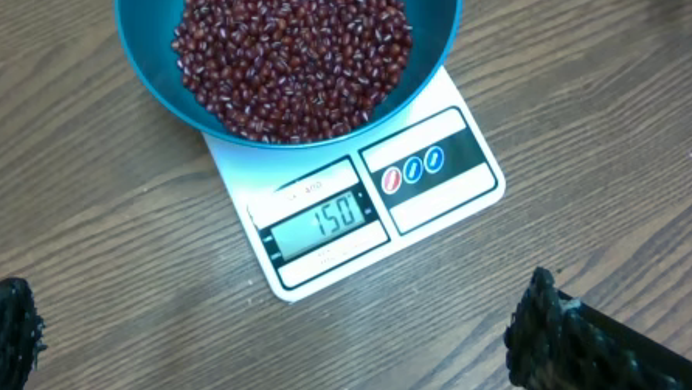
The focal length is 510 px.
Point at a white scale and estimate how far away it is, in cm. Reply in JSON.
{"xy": [339, 201], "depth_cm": 29.5}
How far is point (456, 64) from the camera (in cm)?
33.7
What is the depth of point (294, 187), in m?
0.30
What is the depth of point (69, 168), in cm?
32.5
